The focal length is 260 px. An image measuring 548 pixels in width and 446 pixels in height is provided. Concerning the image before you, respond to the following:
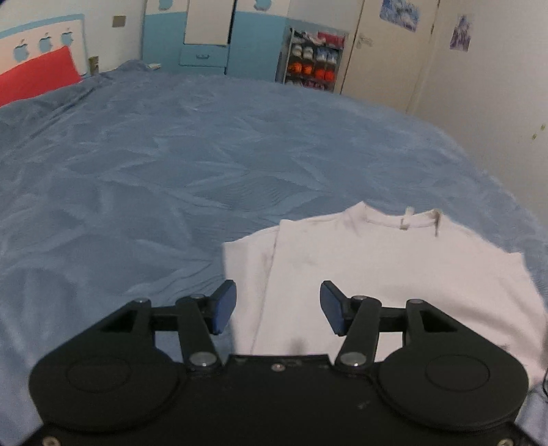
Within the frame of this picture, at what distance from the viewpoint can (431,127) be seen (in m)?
0.907

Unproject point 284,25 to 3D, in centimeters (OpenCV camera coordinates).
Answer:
(6.4, -146.7, 149.0)

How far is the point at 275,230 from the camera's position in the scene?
0.309 m

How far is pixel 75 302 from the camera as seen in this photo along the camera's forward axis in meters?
0.186

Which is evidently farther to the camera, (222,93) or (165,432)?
(222,93)

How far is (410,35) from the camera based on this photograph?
5.948ft

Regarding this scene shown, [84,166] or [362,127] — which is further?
[362,127]

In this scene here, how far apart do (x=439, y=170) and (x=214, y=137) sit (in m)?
0.553

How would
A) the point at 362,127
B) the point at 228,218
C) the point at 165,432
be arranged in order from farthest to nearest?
the point at 362,127
the point at 228,218
the point at 165,432

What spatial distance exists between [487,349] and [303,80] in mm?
2415

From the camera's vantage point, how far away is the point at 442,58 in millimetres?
1725

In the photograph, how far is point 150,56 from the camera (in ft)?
5.106

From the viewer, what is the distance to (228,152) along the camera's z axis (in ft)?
1.462

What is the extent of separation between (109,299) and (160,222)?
0.117 metres

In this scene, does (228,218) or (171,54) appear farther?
(171,54)

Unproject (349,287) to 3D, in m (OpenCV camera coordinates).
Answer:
(0.080, 0.067, 0.257)

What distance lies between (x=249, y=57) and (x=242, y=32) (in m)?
0.214

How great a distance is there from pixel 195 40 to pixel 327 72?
119.4 centimetres

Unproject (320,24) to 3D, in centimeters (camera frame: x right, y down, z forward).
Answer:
(40.8, -185.6, 183.7)

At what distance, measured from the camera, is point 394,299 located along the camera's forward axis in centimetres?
24.9

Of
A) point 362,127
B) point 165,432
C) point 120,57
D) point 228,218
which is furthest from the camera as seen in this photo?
point 120,57

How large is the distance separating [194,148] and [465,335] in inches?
18.44

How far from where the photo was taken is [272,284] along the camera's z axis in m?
0.249
